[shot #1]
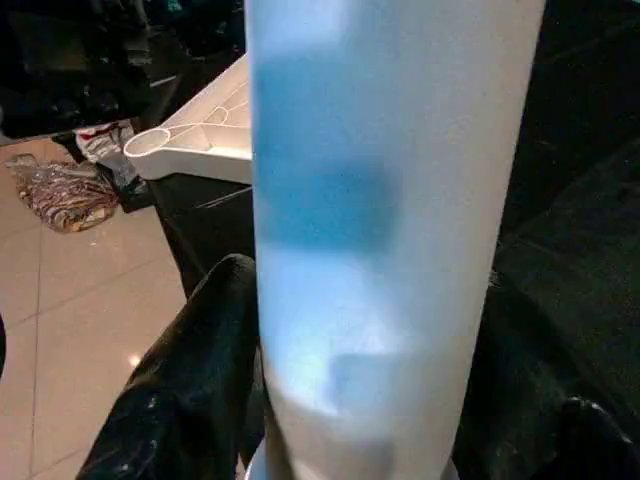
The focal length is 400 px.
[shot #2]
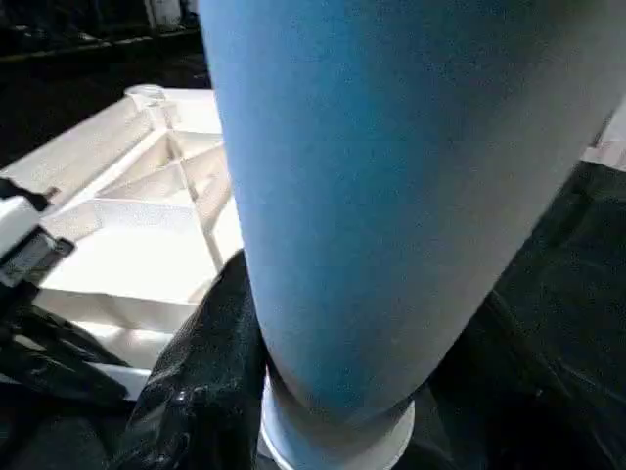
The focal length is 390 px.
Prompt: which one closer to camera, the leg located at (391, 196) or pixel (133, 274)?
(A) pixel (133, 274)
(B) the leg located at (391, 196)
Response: B

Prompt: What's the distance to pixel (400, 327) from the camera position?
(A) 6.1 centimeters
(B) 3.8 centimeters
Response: A

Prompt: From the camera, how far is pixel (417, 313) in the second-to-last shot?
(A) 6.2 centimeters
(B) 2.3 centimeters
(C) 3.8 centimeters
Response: A

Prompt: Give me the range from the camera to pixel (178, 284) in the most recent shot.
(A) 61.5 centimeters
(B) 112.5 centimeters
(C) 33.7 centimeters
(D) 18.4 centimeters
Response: C

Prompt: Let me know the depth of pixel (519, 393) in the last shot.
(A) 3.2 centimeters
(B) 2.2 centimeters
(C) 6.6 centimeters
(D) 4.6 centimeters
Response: C

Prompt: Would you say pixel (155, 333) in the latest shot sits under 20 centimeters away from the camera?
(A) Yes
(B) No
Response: B

